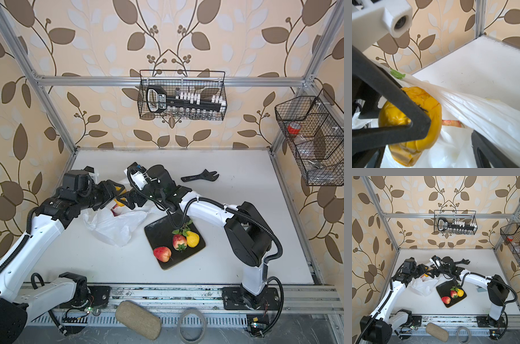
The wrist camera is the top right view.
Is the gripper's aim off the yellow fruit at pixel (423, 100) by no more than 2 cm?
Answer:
No.
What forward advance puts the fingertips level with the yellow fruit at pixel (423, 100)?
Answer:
That'd be 8 mm.
